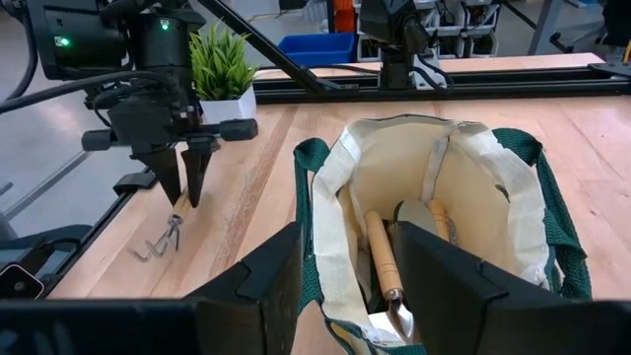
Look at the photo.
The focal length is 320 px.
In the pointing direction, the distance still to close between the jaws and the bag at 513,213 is 69mm.
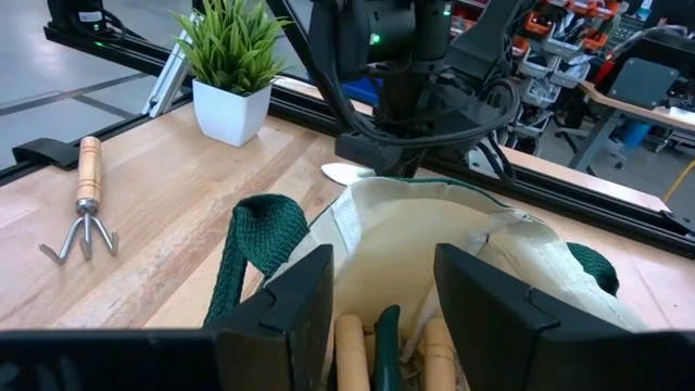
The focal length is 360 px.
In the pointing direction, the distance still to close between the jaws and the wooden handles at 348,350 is 61mm.
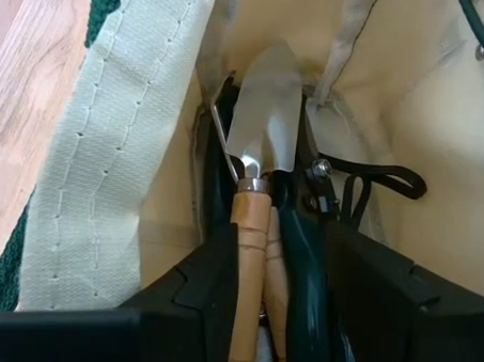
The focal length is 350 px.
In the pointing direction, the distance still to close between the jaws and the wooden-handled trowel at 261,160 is 56mm.
